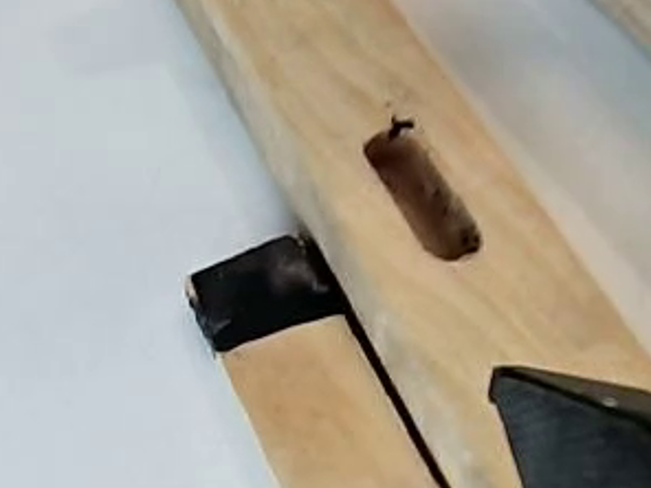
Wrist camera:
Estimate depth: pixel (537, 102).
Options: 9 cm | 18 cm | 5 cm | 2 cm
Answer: 18 cm
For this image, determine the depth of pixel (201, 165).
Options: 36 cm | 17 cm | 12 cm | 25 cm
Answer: 17 cm
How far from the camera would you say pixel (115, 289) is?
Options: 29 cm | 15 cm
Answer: 15 cm
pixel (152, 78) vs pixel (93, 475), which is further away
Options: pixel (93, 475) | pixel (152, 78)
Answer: pixel (152, 78)
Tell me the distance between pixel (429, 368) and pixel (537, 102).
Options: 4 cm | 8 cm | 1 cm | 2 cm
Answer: 8 cm
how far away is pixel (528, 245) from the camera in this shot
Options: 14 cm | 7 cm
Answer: 14 cm
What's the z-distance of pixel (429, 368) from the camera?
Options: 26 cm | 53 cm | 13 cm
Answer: 13 cm
